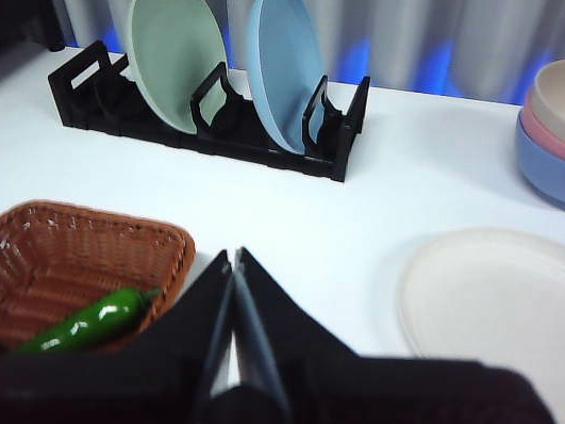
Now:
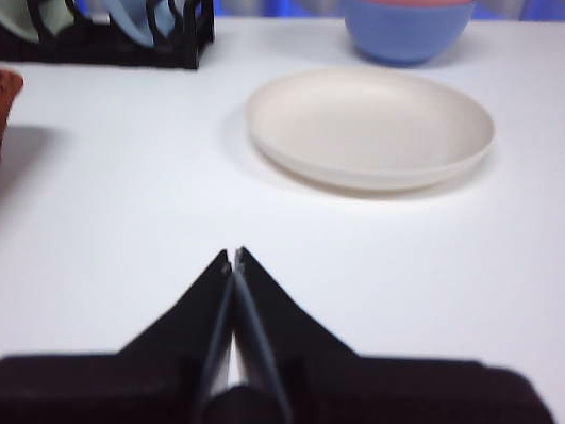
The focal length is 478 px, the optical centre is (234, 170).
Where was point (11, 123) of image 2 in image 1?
hidden
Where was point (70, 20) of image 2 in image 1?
[223, 100]
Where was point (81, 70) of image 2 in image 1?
[232, 167]
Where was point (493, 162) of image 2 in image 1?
out of view
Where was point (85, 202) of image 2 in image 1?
hidden
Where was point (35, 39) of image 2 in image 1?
[193, 132]
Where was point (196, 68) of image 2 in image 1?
[343, 179]
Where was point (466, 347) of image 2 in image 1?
out of view
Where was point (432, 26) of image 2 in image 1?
out of view
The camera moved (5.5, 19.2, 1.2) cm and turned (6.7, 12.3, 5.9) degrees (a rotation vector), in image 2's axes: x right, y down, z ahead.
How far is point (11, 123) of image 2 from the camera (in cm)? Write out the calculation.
Match in image 1: hidden, so can't triangulate
Estimated depth ≈ 46.1 cm
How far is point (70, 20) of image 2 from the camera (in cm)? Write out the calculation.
Match in image 1: (223, 100)
Lens distortion: small
Without the rotation = (223, 100) rotated by (-6.7, -12.3, -5.9) degrees = (114, 162)
Disparity in y = 162 - 20 = 142 px
Pixels from centre = 162 - 170 = -8 px
Depth = (focal length * move down - pixels from centre * move ahead) / disparity = (478 * 19.2 - (-8) * 1.2) / 142 = (9177.6 - (-9.6)) / 142 = 9187.2 / 142 = 64.7 cm
